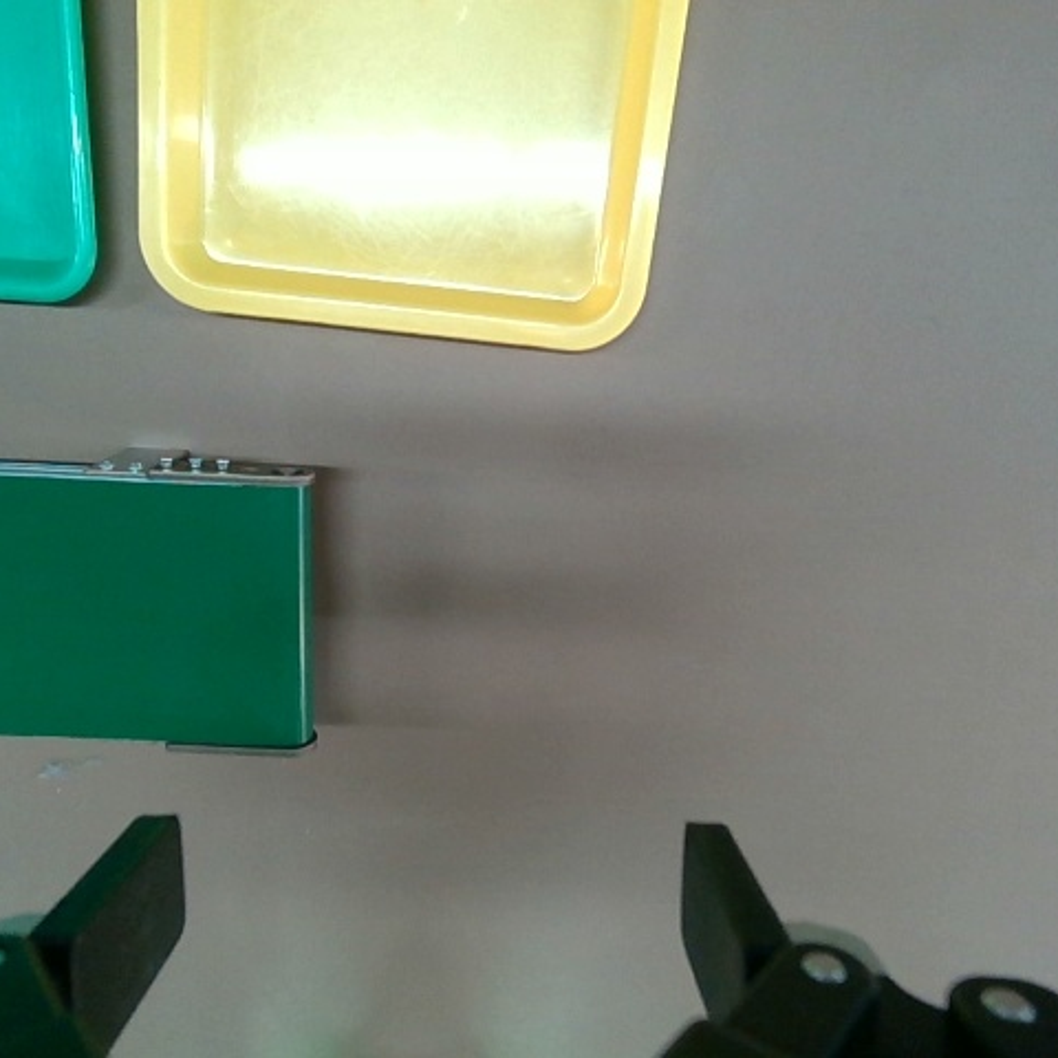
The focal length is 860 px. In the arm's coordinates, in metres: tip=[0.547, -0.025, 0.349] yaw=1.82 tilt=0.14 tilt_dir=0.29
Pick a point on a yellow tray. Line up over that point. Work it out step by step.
Yellow tray: at (419, 166)
Where the gripper would land: (469, 483)
Offset right in the picture ≈ -0.024 m
Offset up in the picture ≈ 0.175 m
Picture right, in the arm's axes = (cos(yaw), sin(yaw)) = (cos(1.82), sin(1.82)) = (-0.247, 0.969)
Picture up, in the arm's axes = (-sin(yaw), cos(yaw)) = (-0.969, -0.247)
Move = offset right × picture right + offset up × picture up = -0.024 × (-0.247, 0.969) + 0.175 × (-0.969, -0.247) = (-0.164, -0.066) m
New position = tip + move = (0.547, -0.025) + (-0.164, -0.066) = (0.383, -0.091) m
Length of the move = √((-0.164)² + (-0.066)²) = 0.177 m
Already lined up (within 0.02 m)? 0.177 ≥ 0.02, so no
